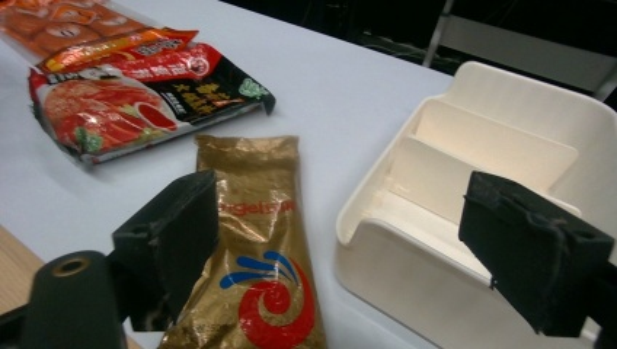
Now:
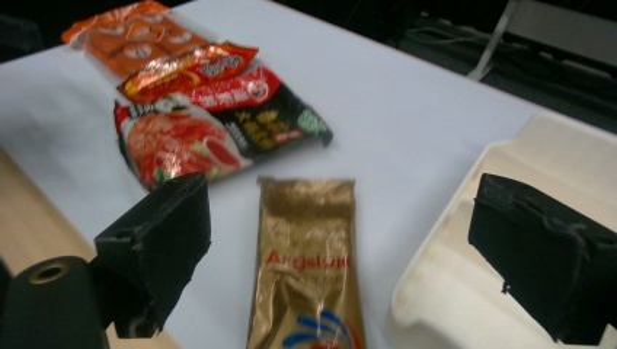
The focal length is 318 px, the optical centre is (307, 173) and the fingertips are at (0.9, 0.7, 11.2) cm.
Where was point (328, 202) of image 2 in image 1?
[271, 157]
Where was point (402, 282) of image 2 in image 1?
[342, 217]
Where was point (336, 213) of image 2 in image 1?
[280, 165]
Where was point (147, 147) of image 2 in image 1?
[67, 110]
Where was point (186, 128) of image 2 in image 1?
[115, 93]
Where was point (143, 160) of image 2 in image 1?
[61, 122]
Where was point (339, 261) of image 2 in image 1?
[283, 206]
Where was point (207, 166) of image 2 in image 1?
[138, 127]
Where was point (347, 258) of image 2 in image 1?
[290, 203]
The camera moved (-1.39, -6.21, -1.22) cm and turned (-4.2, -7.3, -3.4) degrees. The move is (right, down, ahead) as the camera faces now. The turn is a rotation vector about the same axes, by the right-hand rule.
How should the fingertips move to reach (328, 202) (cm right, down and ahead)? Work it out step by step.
Same point in image 1: (271, 157)
Lens distortion: small
Without the rotation = (271, 157) rotated by (4.2, 7.3, 3.4) degrees = (313, 133)
Parallax in y = 133 - 202 = -69 px
Pixels from centre = 133 - 173 = -40 px
Depth = (focal length * move down - pixels from centre * move ahead) / parallax = (318 * (-6.21) - (-40) * (-1.22)) / (-69) = (-1974.78 - 48.8) / (-69) = -2023.58 / (-69) = 29.3 cm
Right of the camera = (x - centre x) * depth / focal length = (328 - 307) * 29.3 / 318 = 1.9 cm
Down from the camera = (y - centre y) * depth / focal length = (202 - 173) * 29.3 / 318 = 2.7 cm
Offset = (right, down, depth) - fingertips = (1.9, 2.7, 29.3) - (0.9, 0.7, 11.2) = (1.0, 2.0, 18.1) cm
If I closed now, would that point be between the fingertips? no
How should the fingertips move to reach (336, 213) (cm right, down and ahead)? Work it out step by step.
Same point in image 1: (280, 165)
Lens distortion: small
Without the rotation = (280, 165) rotated by (4.2, 7.3, 3.4) degrees = (322, 141)
Parallax in y = 141 - 213 = -72 px
Pixels from centre = 141 - 173 = -32 px
Depth = (focal length * move down - pixels from centre * move ahead) / parallax = (318 * (-6.21) - (-32) * (-1.22)) / (-72) = (-1974.78 - 39.04) / (-72) = -2013.82 / (-72) = 28.0 cm
Right of the camera = (x - centre x) * depth / focal length = (336 - 307) * 28.0 / 318 = 2.6 cm
Down from the camera = (y - centre y) * depth / focal length = (213 - 173) * 28.0 / 318 = 3.5 cm
Offset = (right, down, depth) - fingertips = (2.6, 3.5, 28.0) - (0.9, 0.7, 11.2) = (1.7, 2.8, 16.8) cm
If I closed now, would that point be between the fingertips? no
